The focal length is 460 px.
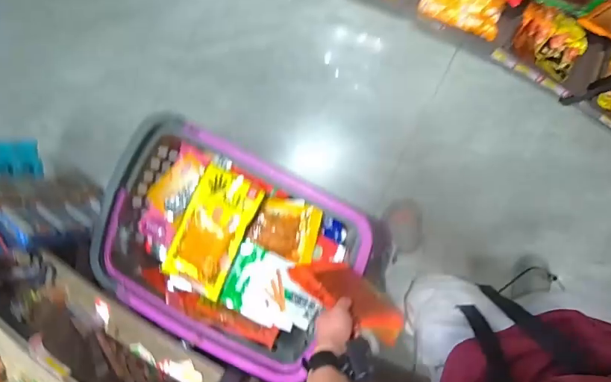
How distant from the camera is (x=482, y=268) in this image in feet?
4.207

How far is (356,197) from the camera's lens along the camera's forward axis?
4.458ft

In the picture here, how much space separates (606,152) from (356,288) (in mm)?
1008

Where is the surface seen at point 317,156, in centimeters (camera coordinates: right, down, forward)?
(3.7, -10.2, 137.9)

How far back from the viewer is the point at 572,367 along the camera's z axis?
44.0 cm

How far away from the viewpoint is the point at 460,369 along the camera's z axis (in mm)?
532

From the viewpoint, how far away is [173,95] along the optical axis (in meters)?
1.398

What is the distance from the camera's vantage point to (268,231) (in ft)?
3.550

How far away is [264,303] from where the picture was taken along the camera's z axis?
41.52 inches

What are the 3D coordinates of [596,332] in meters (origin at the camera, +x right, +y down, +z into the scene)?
(0.363, 0.189, 0.481)

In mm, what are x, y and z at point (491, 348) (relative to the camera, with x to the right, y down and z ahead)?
(218, 195, 501)

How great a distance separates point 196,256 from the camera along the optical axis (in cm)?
106.0

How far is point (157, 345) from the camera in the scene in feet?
2.977

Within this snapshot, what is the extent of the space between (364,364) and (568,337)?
272mm
